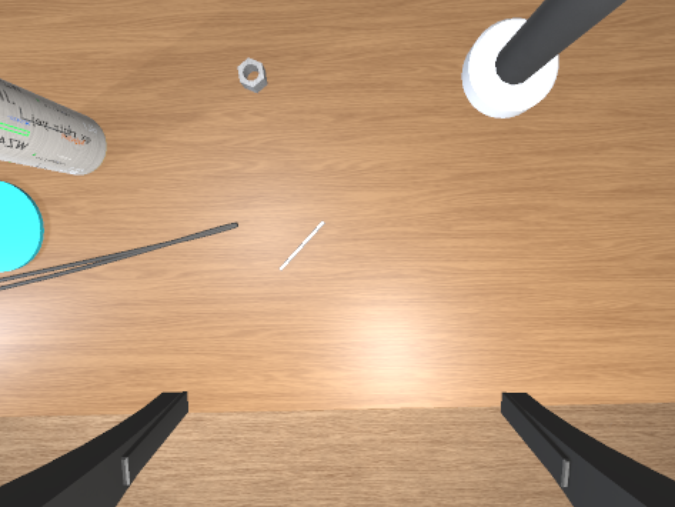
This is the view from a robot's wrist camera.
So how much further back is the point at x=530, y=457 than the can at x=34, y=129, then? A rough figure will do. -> 76 centimeters.
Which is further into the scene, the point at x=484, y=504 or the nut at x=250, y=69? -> The point at x=484, y=504.
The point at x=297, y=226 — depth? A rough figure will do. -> 32 centimeters.
